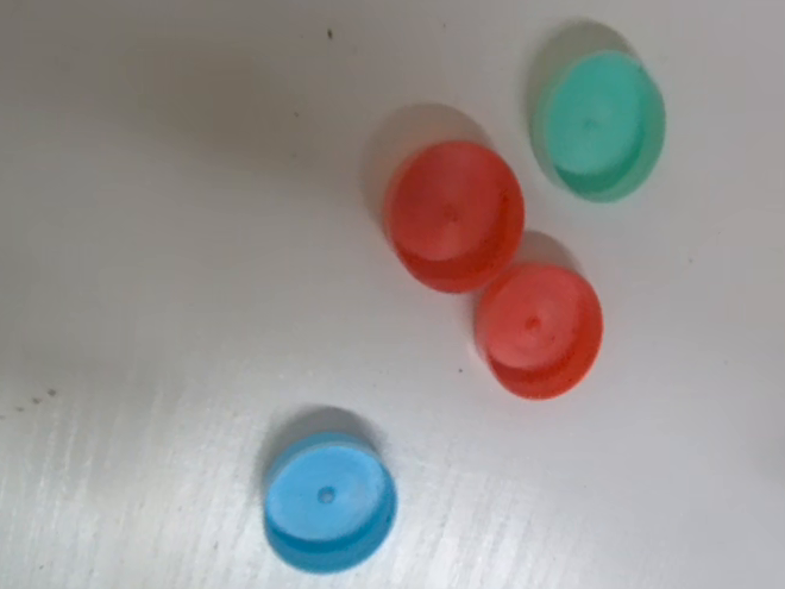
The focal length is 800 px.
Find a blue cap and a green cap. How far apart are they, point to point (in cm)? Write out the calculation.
Blue cap: at (328, 502), depth ≈ 16.1 cm
Green cap: at (600, 126), depth ≈ 15.9 cm
Difference in the image plane ≈ 8.9 cm
Depth difference = 16.1 − 15.9 = 0.2 cm
Total distance = √(difference in the image plane² + depth difference²) = √(8.9² + 0.2²) = 8.9 cm
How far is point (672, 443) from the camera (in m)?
0.191
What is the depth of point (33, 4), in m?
0.123
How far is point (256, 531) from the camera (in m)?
0.160
